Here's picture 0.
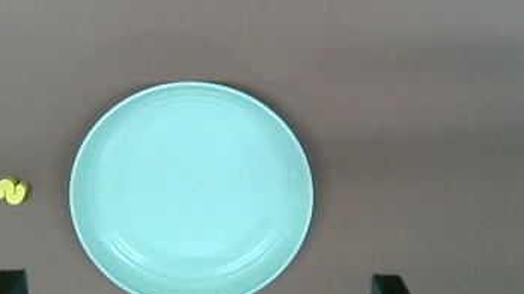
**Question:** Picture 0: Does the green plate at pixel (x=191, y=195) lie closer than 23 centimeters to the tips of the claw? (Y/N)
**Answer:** N

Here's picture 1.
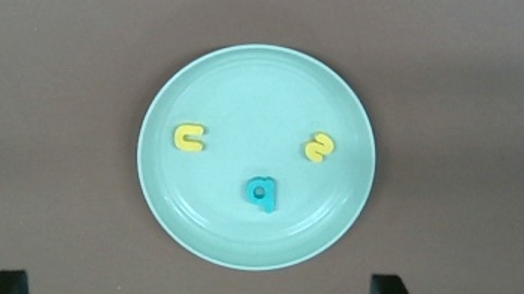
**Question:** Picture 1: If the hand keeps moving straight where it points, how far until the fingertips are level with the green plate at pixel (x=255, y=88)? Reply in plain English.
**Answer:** About 33 centimeters along the axis.

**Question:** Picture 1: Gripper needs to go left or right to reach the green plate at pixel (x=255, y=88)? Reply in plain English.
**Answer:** That's right.

